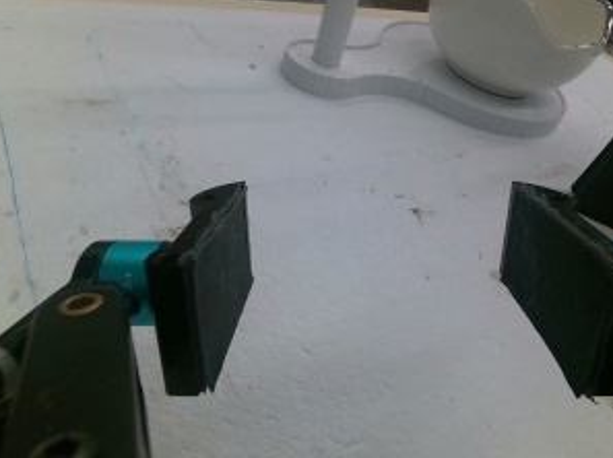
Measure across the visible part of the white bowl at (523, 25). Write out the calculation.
Actual size: about 13.3 cm
Opposite edges: (432, 29), (609, 29)
Size in the image = 609 - 432 = 177 px
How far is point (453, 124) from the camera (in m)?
0.323
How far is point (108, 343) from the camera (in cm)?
6.1
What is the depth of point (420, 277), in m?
0.204
